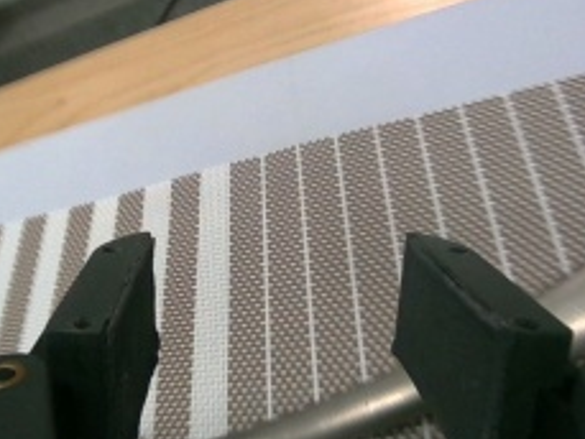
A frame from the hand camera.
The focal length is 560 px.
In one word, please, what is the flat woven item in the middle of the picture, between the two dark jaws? Placemat
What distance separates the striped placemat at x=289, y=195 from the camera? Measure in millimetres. Estimated at 181 millimetres.
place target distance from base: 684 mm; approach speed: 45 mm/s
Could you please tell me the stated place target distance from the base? The place target distance from the base is 684 mm.
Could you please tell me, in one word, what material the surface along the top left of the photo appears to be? Wood
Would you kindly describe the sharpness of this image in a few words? Slightly blurry and soft
